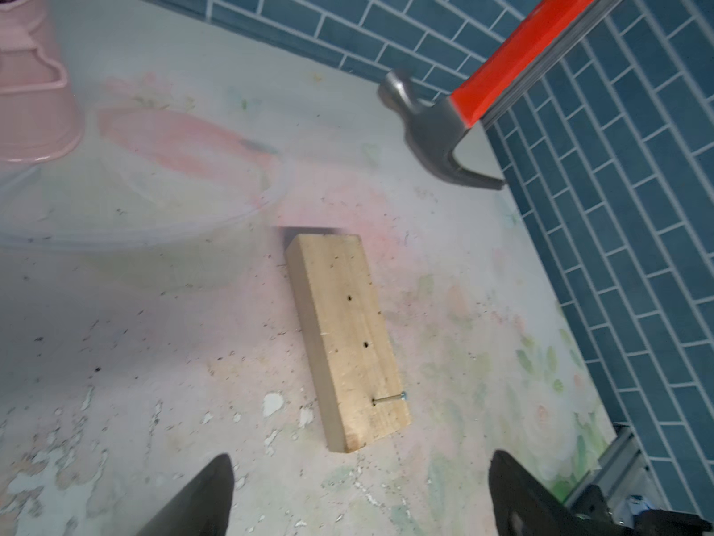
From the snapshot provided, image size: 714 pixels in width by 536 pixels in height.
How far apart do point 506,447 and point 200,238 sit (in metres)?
0.458

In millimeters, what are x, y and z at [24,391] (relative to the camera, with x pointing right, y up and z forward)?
(-224, -78, 199)

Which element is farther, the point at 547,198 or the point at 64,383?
the point at 547,198

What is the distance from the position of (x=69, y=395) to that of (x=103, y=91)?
267 millimetres

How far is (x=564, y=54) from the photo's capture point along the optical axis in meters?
0.633

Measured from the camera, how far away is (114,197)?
0.273 metres

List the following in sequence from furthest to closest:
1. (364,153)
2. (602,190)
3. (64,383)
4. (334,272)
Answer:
(602,190), (364,153), (334,272), (64,383)

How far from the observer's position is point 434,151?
0.698 feet

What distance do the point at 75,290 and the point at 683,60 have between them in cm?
86.3

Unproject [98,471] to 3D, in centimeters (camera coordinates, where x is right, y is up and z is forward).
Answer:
(-17.9, -13.2, 20.1)

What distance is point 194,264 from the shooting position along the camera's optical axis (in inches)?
11.23

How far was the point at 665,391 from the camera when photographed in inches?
21.22

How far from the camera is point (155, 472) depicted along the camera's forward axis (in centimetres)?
21.5

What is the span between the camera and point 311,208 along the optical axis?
38.2 cm

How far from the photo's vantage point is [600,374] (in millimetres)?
622

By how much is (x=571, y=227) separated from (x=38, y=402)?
2.732 ft

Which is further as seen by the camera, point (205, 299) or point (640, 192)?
point (640, 192)
